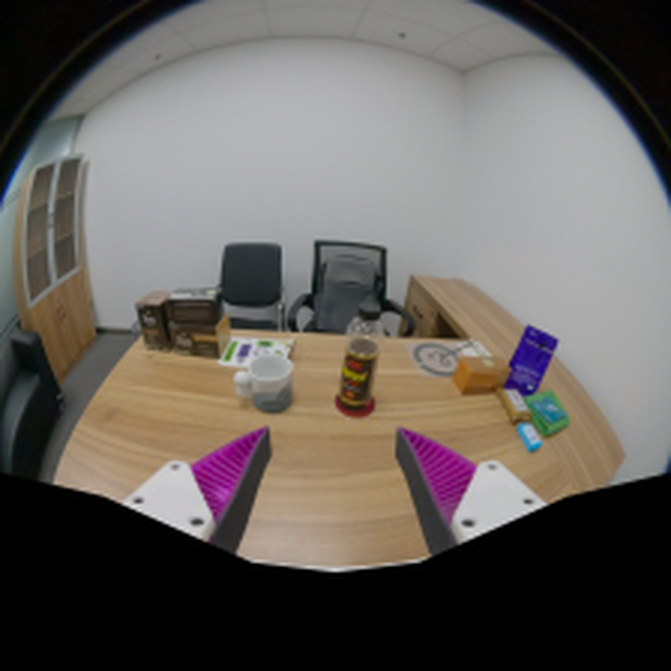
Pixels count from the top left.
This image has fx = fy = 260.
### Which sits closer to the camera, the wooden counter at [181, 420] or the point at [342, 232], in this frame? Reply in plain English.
Comparing the wooden counter at [181, 420] with the point at [342, 232], the nearer to the camera is the wooden counter at [181, 420].

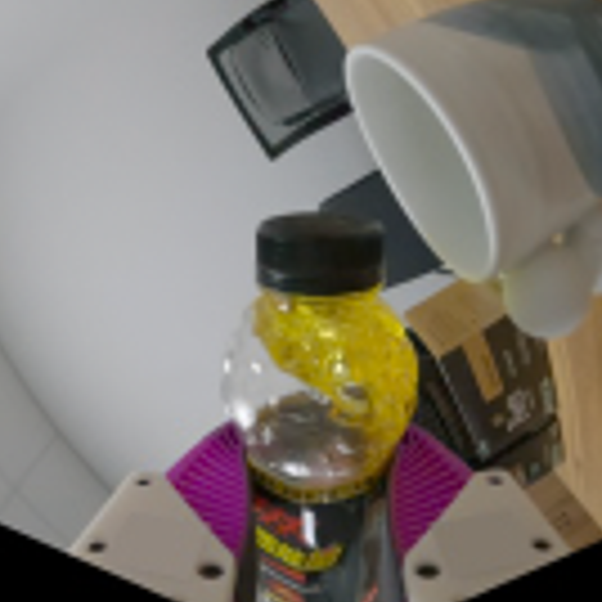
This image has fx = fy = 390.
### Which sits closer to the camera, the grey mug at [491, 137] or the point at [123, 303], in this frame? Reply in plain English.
Comparing the grey mug at [491, 137] with the point at [123, 303], the nearer to the camera is the grey mug at [491, 137].

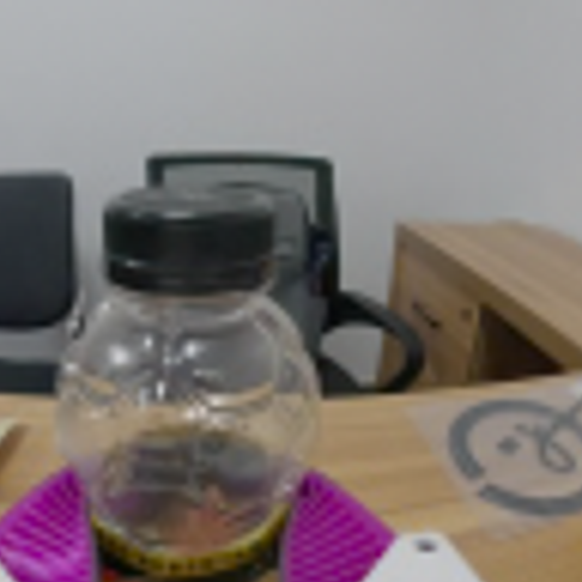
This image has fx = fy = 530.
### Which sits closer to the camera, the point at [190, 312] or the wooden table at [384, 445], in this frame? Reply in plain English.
Comparing the point at [190, 312] with the wooden table at [384, 445], the nearer to the camera is the point at [190, 312].

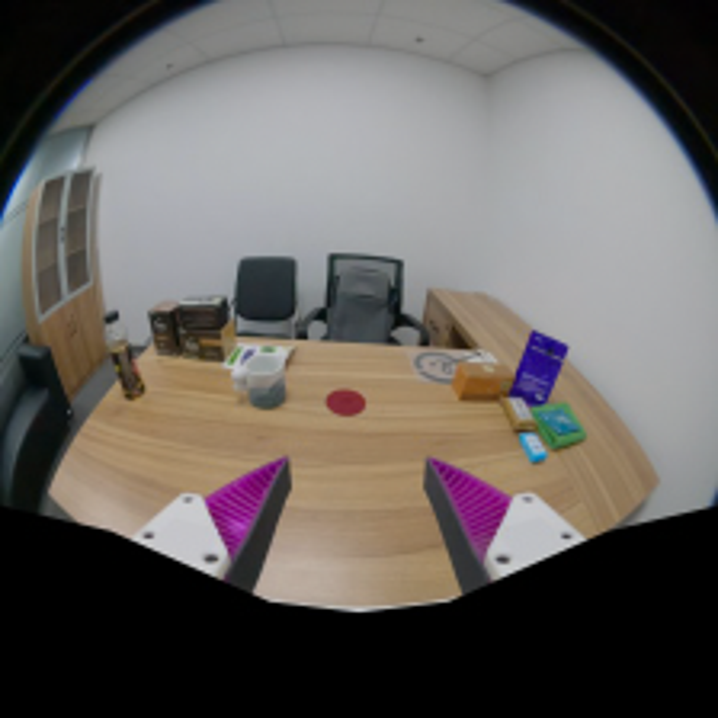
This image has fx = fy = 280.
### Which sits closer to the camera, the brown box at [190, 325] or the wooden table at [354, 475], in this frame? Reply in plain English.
Comparing the brown box at [190, 325] with the wooden table at [354, 475], the nearer to the camera is the wooden table.

